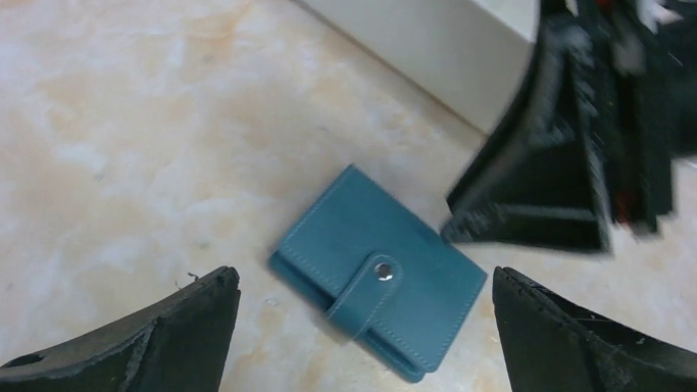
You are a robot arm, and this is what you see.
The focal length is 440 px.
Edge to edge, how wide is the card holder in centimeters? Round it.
10

